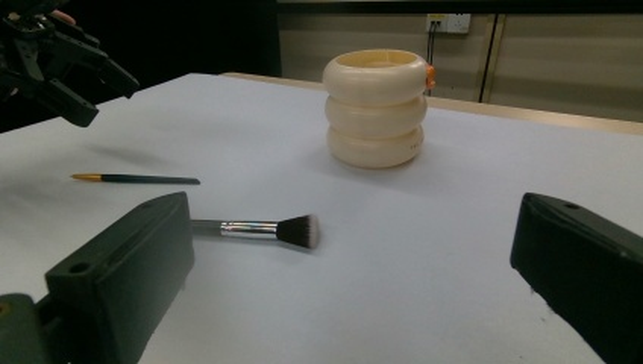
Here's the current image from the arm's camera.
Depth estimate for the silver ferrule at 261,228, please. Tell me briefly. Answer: The silver ferrule at 261,228 is at a depth of 25.1 cm.
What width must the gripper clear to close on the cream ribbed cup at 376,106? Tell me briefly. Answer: The cream ribbed cup at 376,106 is roughly 9.8 cm across.
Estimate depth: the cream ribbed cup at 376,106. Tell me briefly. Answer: The cream ribbed cup at 376,106 is at a depth of 29.4 cm.
